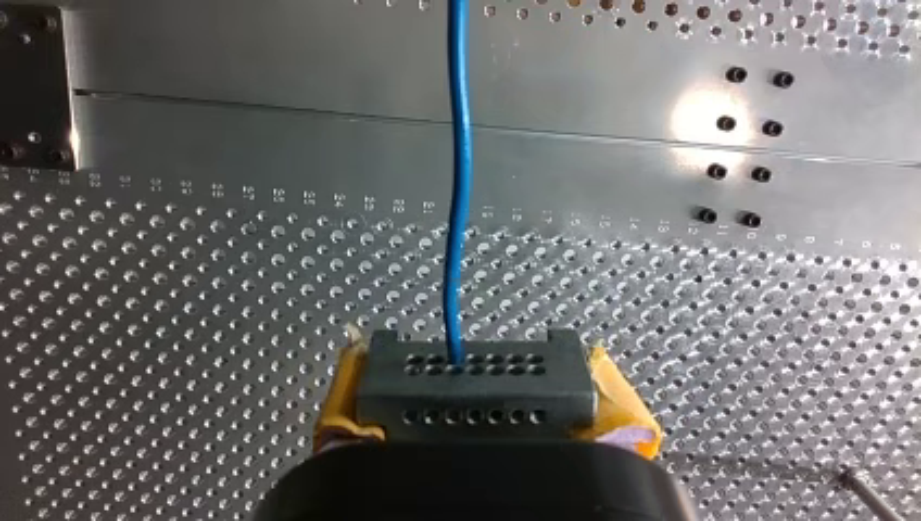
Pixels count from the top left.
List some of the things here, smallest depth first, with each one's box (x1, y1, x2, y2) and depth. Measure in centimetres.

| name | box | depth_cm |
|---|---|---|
| black metal plate | [0, 4, 76, 171] | 41.5 |
| black screw | [0, 143, 26, 161] | 42.1 |
| black screw | [48, 148, 72, 165] | 42.3 |
| black screw | [739, 213, 762, 228] | 44.0 |

